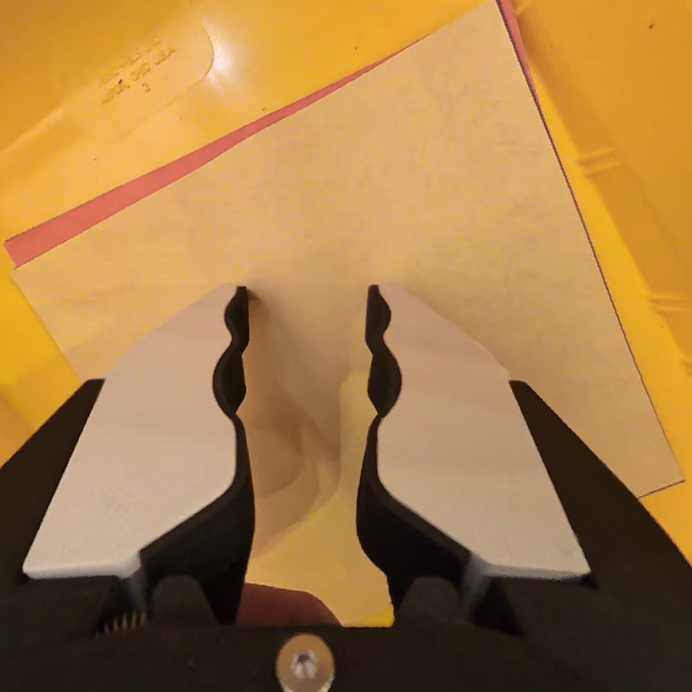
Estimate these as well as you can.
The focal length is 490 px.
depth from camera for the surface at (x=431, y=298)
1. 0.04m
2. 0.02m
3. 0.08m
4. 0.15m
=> 4.
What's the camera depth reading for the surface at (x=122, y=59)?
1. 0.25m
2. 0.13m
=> 2.
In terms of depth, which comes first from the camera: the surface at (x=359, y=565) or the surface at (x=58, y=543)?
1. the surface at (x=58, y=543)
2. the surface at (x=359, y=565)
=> 1.
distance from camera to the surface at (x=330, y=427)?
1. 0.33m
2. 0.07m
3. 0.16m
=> 3.
